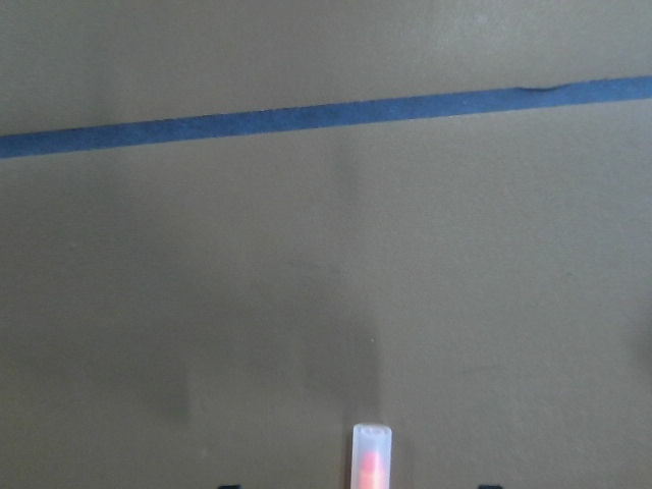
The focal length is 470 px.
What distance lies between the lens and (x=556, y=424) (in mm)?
200

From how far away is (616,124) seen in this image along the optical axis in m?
0.208

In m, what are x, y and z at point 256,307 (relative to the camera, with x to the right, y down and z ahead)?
(-0.030, 0.026, 0.202)

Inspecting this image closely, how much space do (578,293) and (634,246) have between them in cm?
3.3

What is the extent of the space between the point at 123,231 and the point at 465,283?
0.148 meters

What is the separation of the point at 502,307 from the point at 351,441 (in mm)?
86

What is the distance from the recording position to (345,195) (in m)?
0.205

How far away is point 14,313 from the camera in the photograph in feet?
0.660

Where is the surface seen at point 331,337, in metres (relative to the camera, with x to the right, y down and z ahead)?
(0.002, 0.039, 0.202)

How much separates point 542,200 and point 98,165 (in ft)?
0.634

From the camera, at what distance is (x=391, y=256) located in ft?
0.669

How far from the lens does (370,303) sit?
0.665 feet

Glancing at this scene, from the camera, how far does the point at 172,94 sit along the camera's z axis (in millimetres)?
207

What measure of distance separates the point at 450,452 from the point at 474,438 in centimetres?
1.2

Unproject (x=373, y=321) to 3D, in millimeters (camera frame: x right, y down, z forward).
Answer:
(20, 32, 202)

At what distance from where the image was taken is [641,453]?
0.199 m

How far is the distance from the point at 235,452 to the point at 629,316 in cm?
17.7

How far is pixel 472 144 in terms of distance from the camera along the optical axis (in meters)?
0.207
